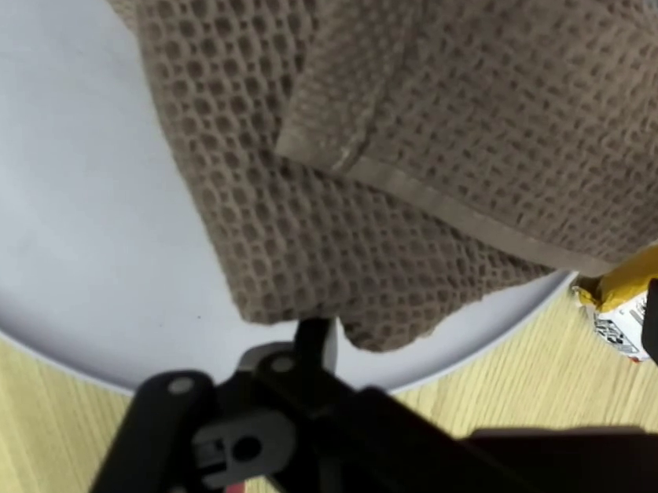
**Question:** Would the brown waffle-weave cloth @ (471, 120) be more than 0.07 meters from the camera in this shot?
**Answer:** Yes

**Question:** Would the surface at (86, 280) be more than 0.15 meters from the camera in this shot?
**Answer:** Yes

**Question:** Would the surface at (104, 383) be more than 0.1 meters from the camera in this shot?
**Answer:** Yes

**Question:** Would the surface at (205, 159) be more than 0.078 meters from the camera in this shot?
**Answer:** Yes

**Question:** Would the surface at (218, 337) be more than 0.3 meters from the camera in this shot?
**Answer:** No

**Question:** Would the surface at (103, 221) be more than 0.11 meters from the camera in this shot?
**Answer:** Yes

